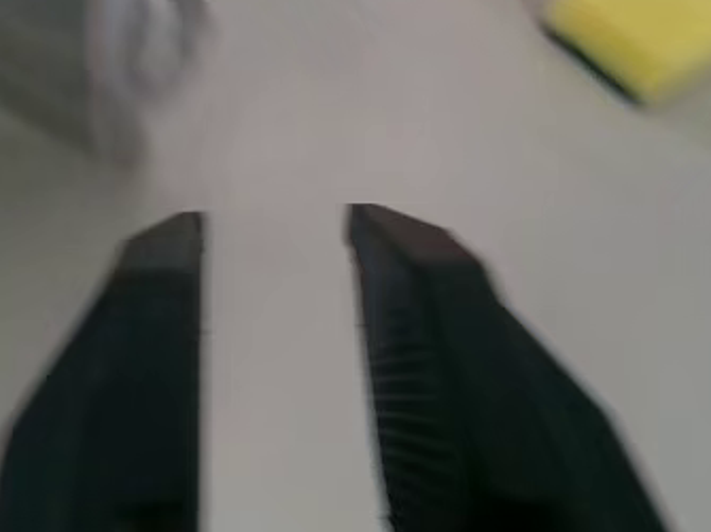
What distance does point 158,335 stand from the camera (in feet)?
0.229

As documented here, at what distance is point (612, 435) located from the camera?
6.9 cm

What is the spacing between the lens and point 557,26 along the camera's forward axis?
1.386 feet

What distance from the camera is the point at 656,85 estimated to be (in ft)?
1.313

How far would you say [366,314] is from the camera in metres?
0.090

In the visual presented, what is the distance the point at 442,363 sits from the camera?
0.231 ft

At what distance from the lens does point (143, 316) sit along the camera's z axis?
0.072 metres

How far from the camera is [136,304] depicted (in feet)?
0.240
